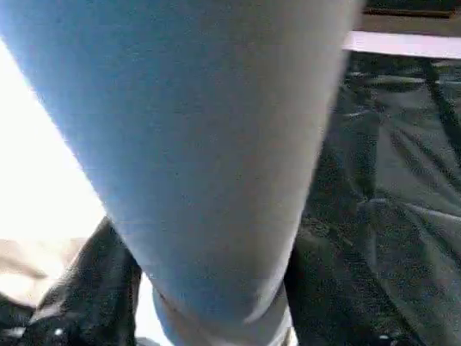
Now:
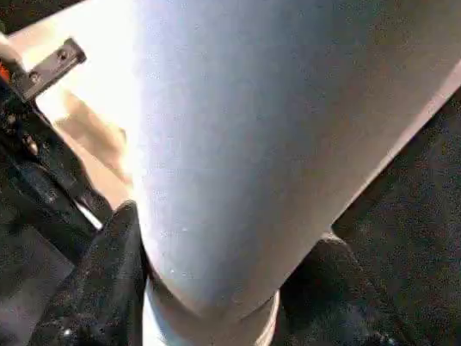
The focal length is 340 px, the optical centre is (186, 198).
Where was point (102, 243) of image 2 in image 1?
on the gripper
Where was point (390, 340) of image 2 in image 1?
on the gripper
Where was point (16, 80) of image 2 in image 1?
out of view
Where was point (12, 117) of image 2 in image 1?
out of view
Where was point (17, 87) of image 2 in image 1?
out of view
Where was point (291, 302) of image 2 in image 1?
on the gripper
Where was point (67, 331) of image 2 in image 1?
on the gripper
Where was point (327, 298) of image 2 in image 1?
on the gripper
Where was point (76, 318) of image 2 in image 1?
on the gripper
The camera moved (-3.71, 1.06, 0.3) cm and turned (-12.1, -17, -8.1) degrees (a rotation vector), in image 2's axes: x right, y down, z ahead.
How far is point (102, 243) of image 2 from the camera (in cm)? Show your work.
In image 1: it moves with the camera, so can't triangulate
Depth ≈ 8.2 cm
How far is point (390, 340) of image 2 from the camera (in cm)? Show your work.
In image 1: it moves with the camera, so can't triangulate
Depth ≈ 6.0 cm
